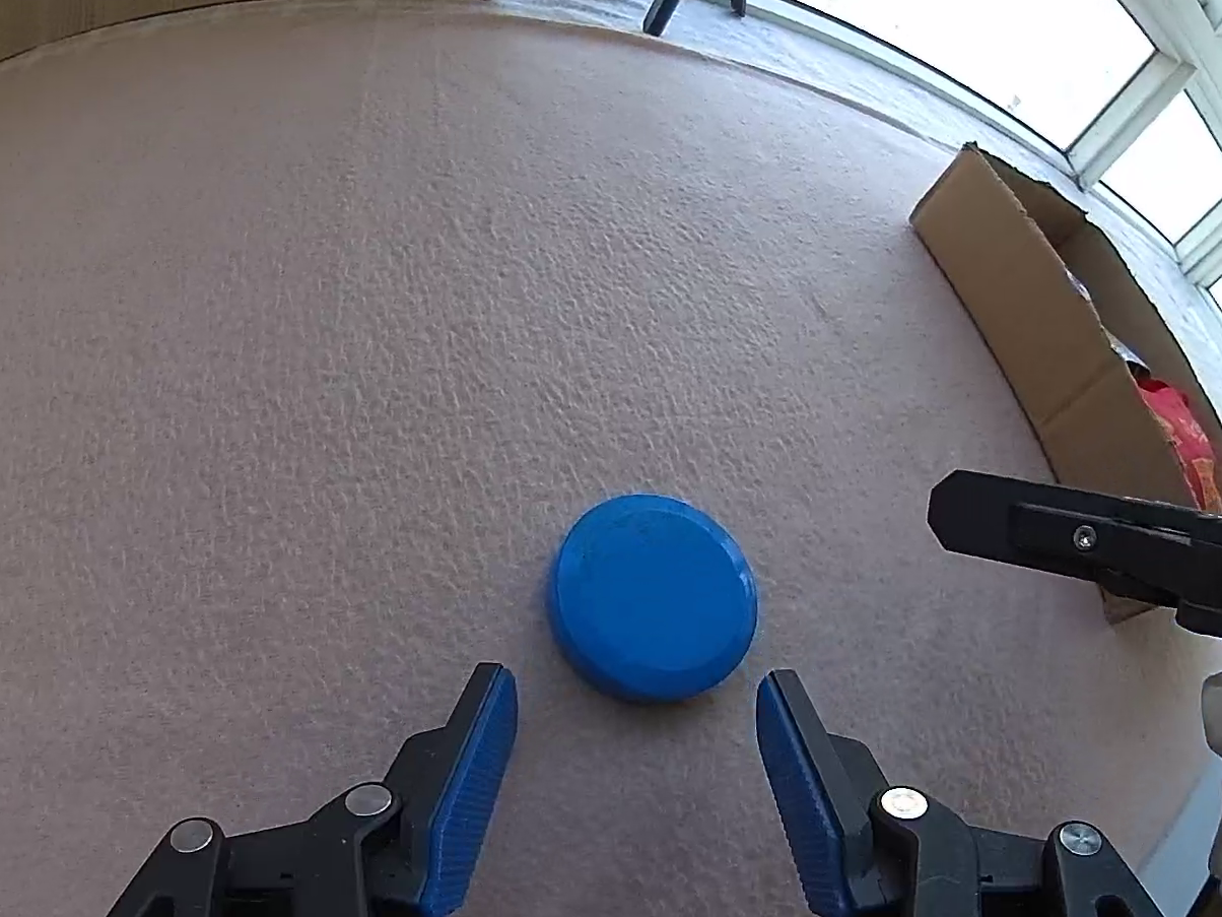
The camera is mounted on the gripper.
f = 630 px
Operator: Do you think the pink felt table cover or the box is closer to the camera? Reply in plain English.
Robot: The pink felt table cover is in front.
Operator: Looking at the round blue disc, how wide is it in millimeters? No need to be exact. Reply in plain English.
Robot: That'd be about 49mm.
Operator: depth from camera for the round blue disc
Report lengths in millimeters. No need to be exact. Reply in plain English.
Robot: About 140mm.
